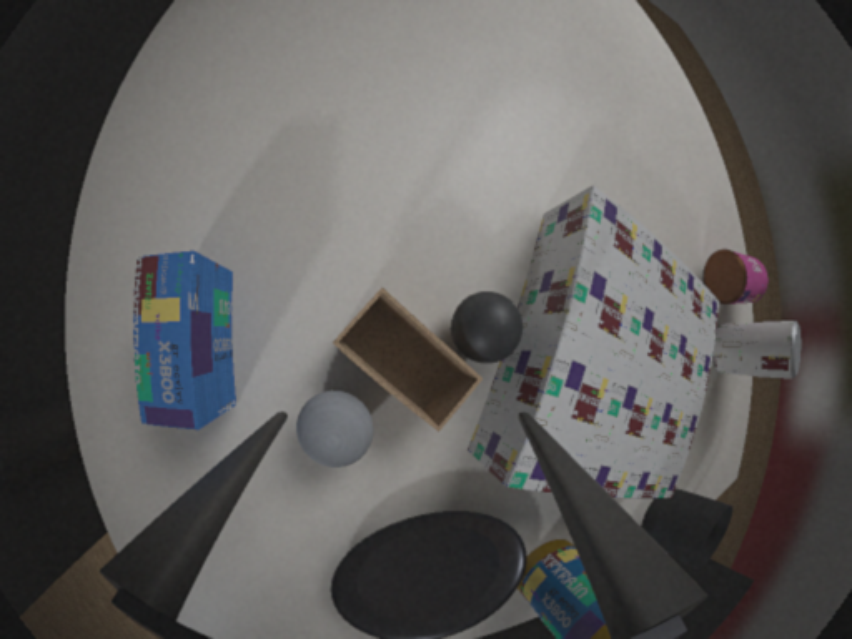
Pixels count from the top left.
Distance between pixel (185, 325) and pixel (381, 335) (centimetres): 11
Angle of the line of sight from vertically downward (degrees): 14
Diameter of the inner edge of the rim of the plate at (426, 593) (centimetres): 15
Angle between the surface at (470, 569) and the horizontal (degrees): 0
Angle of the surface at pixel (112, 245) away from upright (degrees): 90
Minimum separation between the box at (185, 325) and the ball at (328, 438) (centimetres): 4
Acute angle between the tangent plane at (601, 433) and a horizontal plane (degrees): 0
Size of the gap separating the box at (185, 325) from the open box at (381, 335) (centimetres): 7
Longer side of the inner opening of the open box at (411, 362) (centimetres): 7
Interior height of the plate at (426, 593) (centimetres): 1
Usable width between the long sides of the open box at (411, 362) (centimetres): 3
